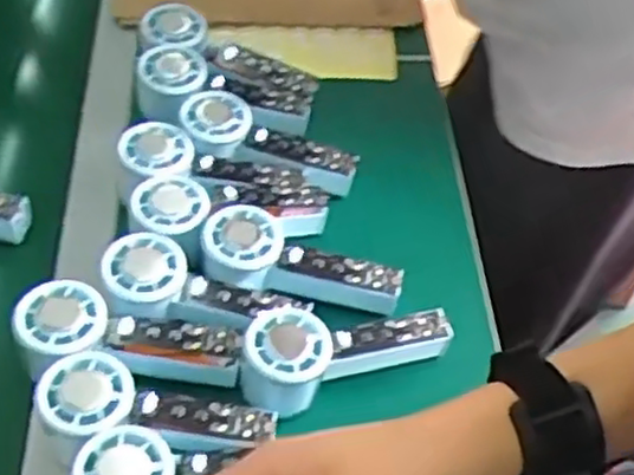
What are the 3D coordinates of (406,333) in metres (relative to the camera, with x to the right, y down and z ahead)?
(0.062, 0.067, 0.580)

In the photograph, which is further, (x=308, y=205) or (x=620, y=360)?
(x=308, y=205)

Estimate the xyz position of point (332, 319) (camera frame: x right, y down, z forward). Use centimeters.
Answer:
(1.2, 6.2, 62.6)

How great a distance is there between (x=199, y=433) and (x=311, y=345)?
90mm

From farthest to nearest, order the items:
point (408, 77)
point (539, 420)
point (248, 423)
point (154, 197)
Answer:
1. point (408, 77)
2. point (154, 197)
3. point (248, 423)
4. point (539, 420)

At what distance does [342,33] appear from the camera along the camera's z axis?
0.815 meters

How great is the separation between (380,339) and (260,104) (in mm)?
243

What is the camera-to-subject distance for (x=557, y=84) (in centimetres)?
76.1

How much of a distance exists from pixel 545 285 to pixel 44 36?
644 millimetres

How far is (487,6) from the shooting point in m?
0.775

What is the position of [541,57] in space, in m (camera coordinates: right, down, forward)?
(0.204, -0.165, 0.752)

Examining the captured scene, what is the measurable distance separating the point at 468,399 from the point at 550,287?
1.873 feet

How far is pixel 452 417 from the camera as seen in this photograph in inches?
12.59

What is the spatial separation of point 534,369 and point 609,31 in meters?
0.448

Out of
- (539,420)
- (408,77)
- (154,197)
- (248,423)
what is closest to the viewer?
(539,420)

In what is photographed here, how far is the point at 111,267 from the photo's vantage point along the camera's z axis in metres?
0.576

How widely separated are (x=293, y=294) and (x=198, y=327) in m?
0.080

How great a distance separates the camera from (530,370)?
327 mm

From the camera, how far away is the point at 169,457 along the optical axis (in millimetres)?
498

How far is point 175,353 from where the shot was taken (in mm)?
565

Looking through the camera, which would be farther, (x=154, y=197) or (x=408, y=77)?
(x=408, y=77)

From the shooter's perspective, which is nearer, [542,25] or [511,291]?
[542,25]

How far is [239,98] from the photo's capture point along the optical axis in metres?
0.690
